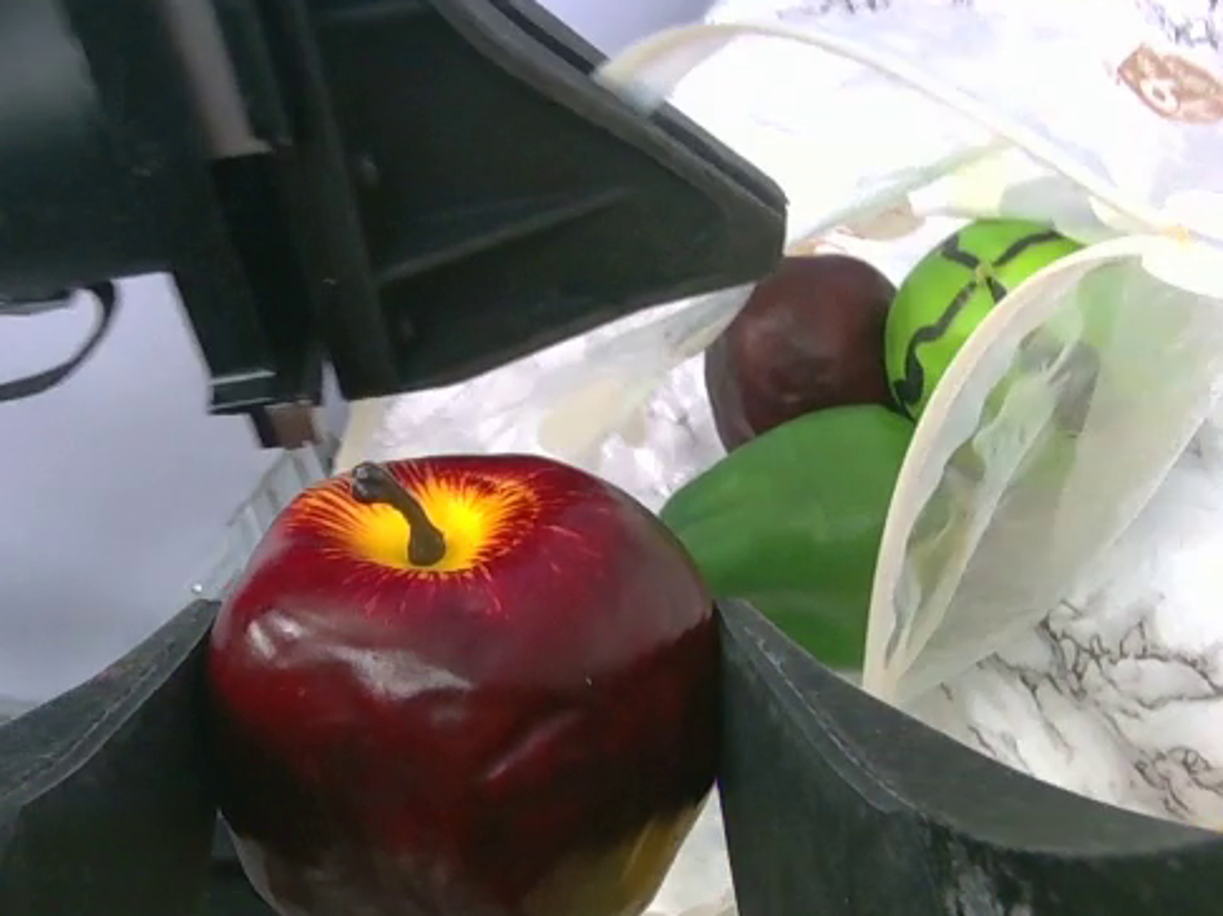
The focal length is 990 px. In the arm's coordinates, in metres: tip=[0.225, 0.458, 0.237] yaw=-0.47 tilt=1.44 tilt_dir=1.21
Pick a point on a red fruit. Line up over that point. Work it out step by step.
Red fruit: pixel (466, 713)
Spot straight below the gripper: (479, 624)
Error right in the image ≈ 0.022 m
Error up in the image ≈ -0.025 m
Image right, in the arm's axes = (cos(yaw), sin(yaw)) = (cos(-0.47), sin(-0.47)) = (0.892, -0.453)
Image up, in the arm's axes = (-sin(yaw), cos(yaw)) = (0.453, 0.892)
Move = error right × image right + error up × image up = 0.022 × (0.892, -0.453) + (-0.025) × (0.453, 0.892) = (0.008, -0.032) m
Target = tip + move = (0.225, 0.458) + (0.008, -0.032) = (0.233, 0.426) m
Distance to move = √(0.008² + (-0.032)²) = 0.033 m
Lined up before moving (within 0.02 m)? 0.033 ≥ 0.02, so no
